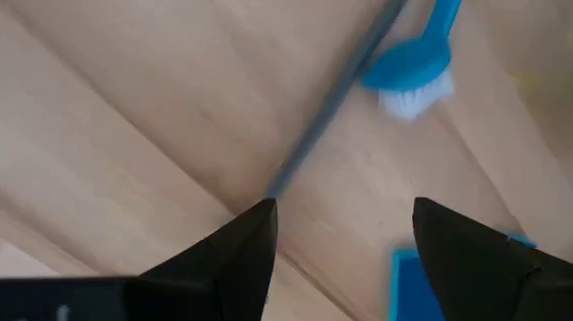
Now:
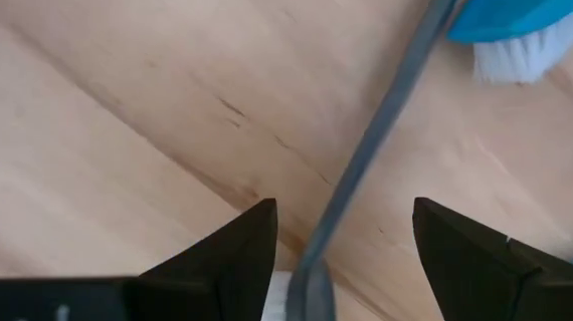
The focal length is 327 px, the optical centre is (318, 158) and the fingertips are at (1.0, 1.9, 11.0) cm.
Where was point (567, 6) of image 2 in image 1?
[431, 75]
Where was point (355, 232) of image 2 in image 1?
[288, 210]
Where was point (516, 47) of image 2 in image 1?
[400, 98]
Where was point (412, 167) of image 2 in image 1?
[333, 166]
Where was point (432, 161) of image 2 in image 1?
[348, 163]
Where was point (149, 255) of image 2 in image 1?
[139, 221]
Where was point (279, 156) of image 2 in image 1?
[238, 151]
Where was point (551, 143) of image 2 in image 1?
[431, 159]
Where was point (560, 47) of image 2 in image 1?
[425, 103]
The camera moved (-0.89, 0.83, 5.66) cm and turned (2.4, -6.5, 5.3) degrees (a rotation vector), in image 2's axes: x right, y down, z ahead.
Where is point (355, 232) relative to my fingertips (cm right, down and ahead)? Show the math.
Match in image 1: (288, 210)
Lens distortion: small
Without the rotation = (288, 210) rotated by (-2.4, 6.5, -5.3) degrees = (331, 225)
Disparity in x = 331 - 355 = -24 px
Pixels from centre = 331 - 318 = 13 px
Depth = (focal length * move right - pixels from centre * move ahead) / disparity = (327 * (-0.89) - 13 * 5.66) / (-24) = (-291.03 - 73.58) / (-24) = -364.61 / (-24) = 15.2 cm
Right of the camera = (x - centre x) * depth / focal length = (355 - 318) * 15.2 / 327 = 1.7 cm
Down from the camera = (y - centre y) * depth / focal length = (232 - 158) * 15.2 / 327 = 3.4 cm
From the fingertips = (right, down, depth) - fingertips = (1.7, 3.4, 15.2) - (1.0, 1.9, 11.0) = (0.7, 1.5, 4.2) cm
If I closed now, would that point be between the fingertips? no
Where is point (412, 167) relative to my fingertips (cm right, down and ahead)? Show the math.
Match in image 1: (333, 166)
Lens distortion: small
Without the rotation = (333, 166) rotated by (-2.4, 6.5, -5.3) degrees = (372, 177)
Disparity in x = 372 - 412 = -40 px
Pixels from centre = 372 - 318 = 54 px
Depth = (focal length * move right - pixels from centre * move ahead) / disparity = (327 * (-0.89) - 54 * 5.66) / (-40) = (-291.03 - 305.64) / (-40) = -596.67 / (-40) = 14.9 cm
Right of the camera = (x - centre x) * depth / focal length = (412 - 318) * 14.9 / 327 = 4.3 cm
Down from the camera = (y - centre y) * depth / focal length = (167 - 158) * 14.9 / 327 = 0.4 cm
From the fingertips = (right, down, depth) - fingertips = (4.3, 0.4, 14.9) - (1.0, 1.9, 11.0) = (3.3, -1.5, 3.9) cm
If I closed now, would that point be between the fingertips? no
